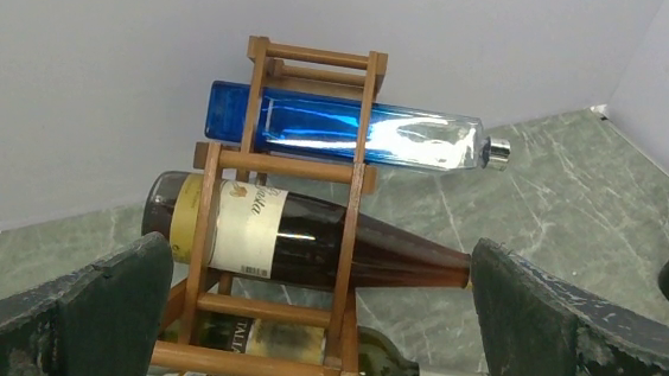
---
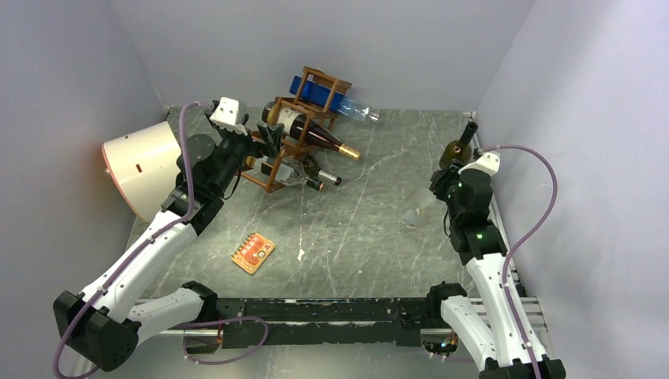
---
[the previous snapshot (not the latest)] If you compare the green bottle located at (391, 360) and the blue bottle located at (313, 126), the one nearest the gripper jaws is the green bottle.
